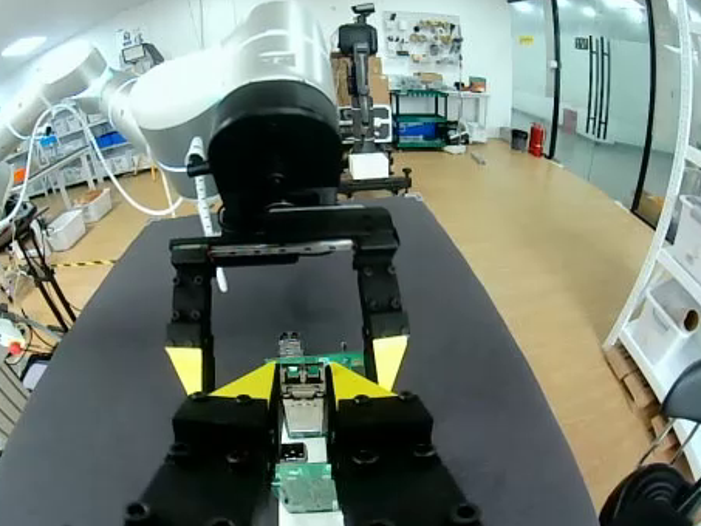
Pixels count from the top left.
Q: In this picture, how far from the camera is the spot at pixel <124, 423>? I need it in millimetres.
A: 280 mm
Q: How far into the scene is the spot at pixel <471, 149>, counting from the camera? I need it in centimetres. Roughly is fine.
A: 377 cm
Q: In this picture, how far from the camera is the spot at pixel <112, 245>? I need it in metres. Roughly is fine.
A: 2.15 m
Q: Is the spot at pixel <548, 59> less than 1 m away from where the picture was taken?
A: no
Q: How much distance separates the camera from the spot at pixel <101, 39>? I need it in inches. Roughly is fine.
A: 102 in
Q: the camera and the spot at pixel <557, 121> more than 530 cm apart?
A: no
